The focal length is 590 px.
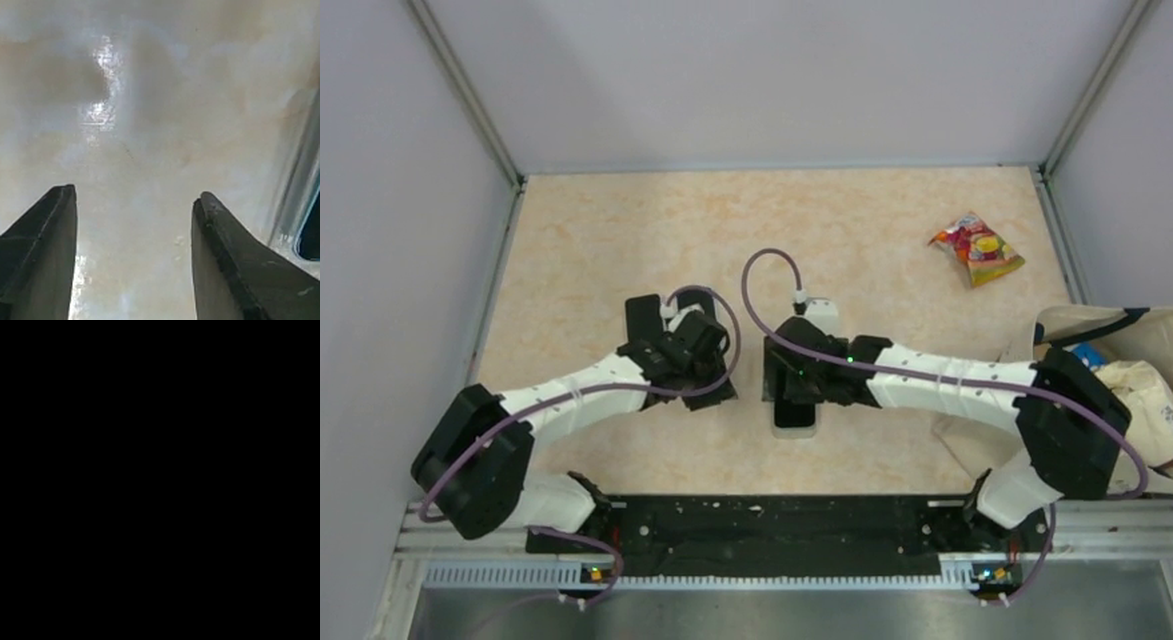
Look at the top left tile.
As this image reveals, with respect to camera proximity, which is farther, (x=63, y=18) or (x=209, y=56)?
(x=209, y=56)

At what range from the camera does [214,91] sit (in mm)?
184

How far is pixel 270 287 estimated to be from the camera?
88 millimetres

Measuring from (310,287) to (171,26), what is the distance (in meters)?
0.10

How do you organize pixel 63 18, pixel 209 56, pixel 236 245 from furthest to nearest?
pixel 209 56, pixel 63 18, pixel 236 245

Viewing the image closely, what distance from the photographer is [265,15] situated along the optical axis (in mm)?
178

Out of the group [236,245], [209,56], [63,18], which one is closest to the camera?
[236,245]

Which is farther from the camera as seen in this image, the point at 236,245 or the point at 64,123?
the point at 64,123

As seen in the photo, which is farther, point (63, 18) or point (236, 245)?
point (63, 18)

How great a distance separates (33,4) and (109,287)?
0.10 m

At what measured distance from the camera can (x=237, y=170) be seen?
0.670 feet

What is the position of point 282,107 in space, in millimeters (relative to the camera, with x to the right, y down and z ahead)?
(40, -18, 199)

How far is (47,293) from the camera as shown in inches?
4.03

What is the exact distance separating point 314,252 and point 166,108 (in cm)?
8.6

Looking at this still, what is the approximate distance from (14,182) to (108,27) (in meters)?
0.05

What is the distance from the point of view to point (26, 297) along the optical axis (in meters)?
0.08

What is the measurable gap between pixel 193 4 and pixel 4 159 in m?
0.07

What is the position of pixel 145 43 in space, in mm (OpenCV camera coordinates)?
(-4, -33, 166)

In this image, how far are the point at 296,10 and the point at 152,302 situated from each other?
0.378ft

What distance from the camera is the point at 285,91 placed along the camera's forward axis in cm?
19.5

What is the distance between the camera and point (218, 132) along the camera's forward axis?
0.19m

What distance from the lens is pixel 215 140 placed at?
19.4cm

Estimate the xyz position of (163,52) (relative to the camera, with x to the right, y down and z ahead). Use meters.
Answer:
(0.001, -0.031, 0.170)
